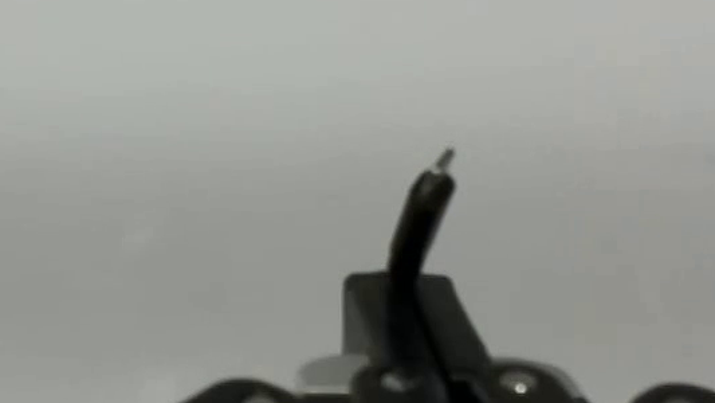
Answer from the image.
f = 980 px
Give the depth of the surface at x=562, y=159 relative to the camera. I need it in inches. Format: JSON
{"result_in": 10.2}
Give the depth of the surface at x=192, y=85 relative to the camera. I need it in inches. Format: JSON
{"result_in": 8.4}
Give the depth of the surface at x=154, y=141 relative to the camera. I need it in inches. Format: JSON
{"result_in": 8.2}
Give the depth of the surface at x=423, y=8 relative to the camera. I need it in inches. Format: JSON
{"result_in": 9.5}
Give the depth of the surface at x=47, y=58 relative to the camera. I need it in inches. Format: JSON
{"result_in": 7.8}
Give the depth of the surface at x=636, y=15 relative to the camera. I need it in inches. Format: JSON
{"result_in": 10.6}
